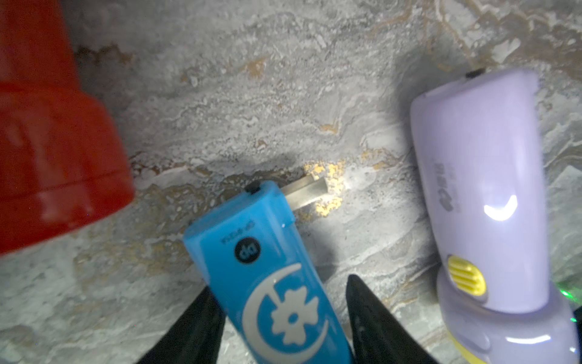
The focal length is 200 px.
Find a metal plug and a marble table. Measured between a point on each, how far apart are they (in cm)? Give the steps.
Metal plug: at (304, 192), depth: about 8.8 cm
Marble table: at (252, 94), depth: about 7.8 cm
Gap in the image plane: about 4.1 cm
Depth gap = 8.8 - 7.8 = 1.0 cm
Straight-line distance = sqrt(gap in the image plane^2 + depth gap^2) = sqrt(4.1^2 + 1.0^2) = 4.2 cm
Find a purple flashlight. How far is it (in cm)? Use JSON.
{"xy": [482, 189], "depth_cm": 7.3}
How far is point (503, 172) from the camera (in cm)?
7.0
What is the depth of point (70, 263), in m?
0.080
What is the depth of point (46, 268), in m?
0.079
